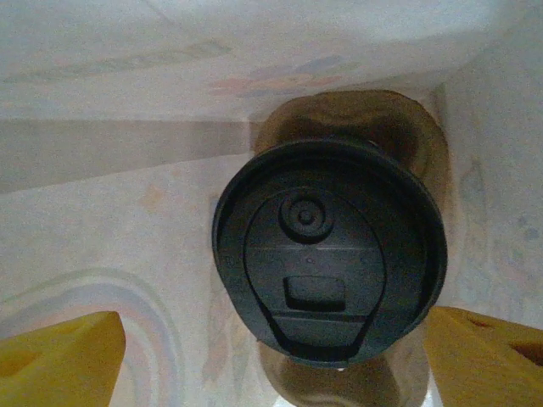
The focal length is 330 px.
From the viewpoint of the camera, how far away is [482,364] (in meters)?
0.070

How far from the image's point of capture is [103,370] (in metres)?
0.084

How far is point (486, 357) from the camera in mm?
68

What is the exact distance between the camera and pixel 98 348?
8.1 cm

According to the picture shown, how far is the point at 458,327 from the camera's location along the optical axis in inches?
3.07

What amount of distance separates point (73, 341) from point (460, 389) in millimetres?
90

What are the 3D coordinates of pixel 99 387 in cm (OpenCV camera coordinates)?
(-4.2, 4.5, 8.2)

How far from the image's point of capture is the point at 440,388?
86 millimetres

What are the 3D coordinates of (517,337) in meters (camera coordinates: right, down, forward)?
(0.054, 0.029, 0.071)

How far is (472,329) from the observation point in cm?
7.5

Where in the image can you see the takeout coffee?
(329,250)

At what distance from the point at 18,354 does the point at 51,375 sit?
12 millimetres

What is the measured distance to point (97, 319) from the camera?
0.084m
